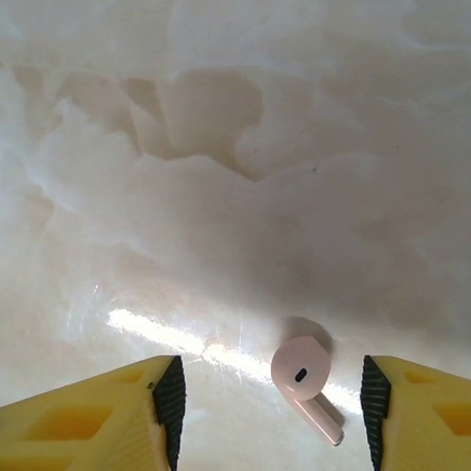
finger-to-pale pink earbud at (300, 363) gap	0.022 m
